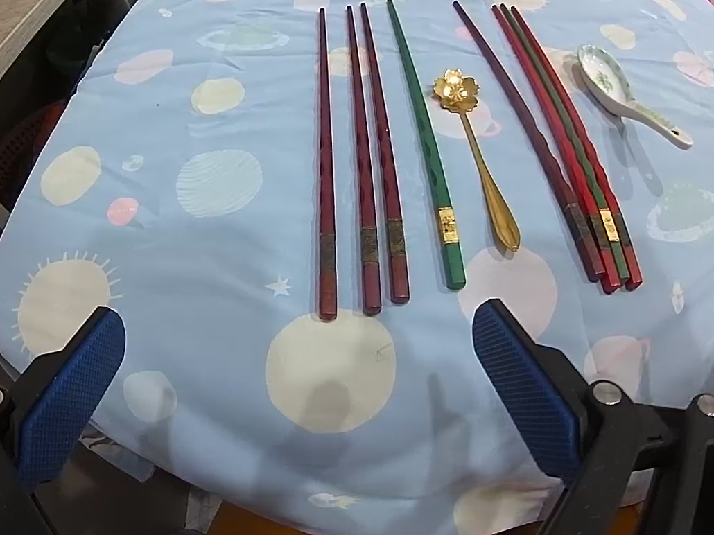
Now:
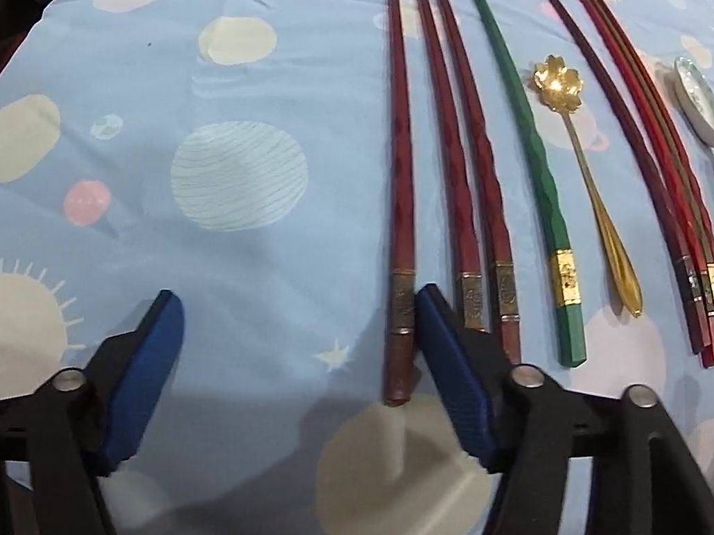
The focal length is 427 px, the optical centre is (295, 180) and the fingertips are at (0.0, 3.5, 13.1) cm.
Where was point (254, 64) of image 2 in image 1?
[229, 111]
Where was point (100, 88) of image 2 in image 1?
[126, 138]
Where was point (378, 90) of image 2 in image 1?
[314, 118]
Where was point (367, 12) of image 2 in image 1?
[311, 62]
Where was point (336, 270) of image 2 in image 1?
[282, 233]
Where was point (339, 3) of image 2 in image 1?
[290, 59]
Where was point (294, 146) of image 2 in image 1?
[255, 161]
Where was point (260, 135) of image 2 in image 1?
[233, 157]
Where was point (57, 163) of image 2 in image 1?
[101, 189]
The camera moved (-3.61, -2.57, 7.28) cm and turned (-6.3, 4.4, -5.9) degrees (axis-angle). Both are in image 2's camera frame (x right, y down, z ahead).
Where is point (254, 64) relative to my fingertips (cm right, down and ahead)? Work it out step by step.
In image 1: (229, 111)
Lens distortion: small
Without the rotation = (229, 111) rotated by (6.3, -4.4, 5.9) degrees = (203, 52)
Parallax in x = 203 − 254 = -51 px
Pixels from centre = 203 − 295 = -92 px
Depth = (focal length × move right − pixels from centre × move ahead) / parallax = (427 × (-3.61) − (-92) × 7.28) / (-51) = (-1541.47 − (-669.76)) / (-51) = -871.71 / (-51) = 17.1 cm
Right of the camera ≈ -1.7 cm
Down from the camera ≈ -4.8 cm
From the fingertips = (right, down, depth) − fingertips = (-1.7, -4.8, 17.1) − (0.0, 3.5, 13.1) = (-1.7, -8.3, 4.0) cm
Would closing now pinch that exact spot? no
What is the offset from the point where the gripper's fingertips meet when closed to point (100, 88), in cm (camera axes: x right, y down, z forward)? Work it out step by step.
In image 1: (126, 138)
Lens distortion: too large to triangulate
Estimated depth ≈ 17.1 cm
Right of the camera ≈ -8.5 cm
Down from the camera ≈ -4.0 cm
From the fingertips = (right, down, depth) − fingertips = (-8.5, -4.0, 17.1) − (0.0, 3.5, 13.1) = (-8.5, -7.5, 4.0) cm
Would closing now pinch that exact spot? no
